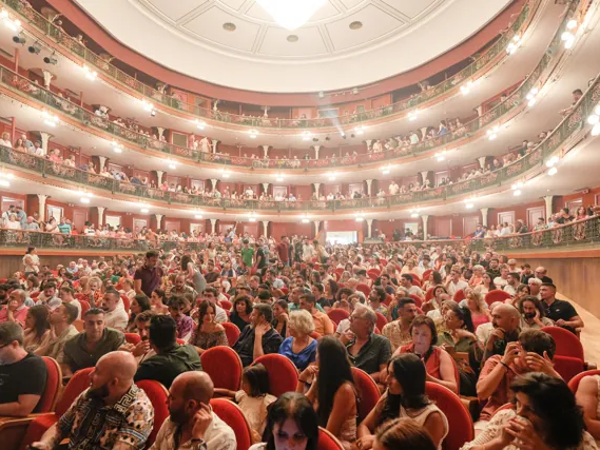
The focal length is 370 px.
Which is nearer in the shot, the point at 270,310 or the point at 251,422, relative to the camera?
the point at 251,422

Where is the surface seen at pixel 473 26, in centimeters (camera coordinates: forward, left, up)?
(2054, -955, 1088)

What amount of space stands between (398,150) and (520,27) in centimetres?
980

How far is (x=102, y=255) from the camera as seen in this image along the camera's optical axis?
16.9 m

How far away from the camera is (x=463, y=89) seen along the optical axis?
19253mm

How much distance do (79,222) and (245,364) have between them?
19.6 m

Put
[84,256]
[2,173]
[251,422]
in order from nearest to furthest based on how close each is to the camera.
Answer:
[251,422], [2,173], [84,256]

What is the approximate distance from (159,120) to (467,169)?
1932 centimetres

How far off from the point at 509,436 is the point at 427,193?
21712mm

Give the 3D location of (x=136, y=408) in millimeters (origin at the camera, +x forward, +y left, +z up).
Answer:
(2197, 963, -1081)

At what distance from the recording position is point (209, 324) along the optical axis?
13.0 ft

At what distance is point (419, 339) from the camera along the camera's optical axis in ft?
10.4

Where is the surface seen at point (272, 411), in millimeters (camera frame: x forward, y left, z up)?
(1828, 134, -913)

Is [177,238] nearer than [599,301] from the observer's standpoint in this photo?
No

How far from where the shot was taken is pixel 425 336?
10.3ft

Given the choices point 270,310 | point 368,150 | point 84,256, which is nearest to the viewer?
point 270,310

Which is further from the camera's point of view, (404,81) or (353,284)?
(404,81)

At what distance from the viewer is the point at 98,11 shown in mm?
19469

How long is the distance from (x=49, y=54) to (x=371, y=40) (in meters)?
19.7

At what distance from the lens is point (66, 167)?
16.6 metres

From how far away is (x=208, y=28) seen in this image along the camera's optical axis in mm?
24753

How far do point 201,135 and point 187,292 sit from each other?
75.4 feet

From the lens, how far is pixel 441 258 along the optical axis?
13123mm
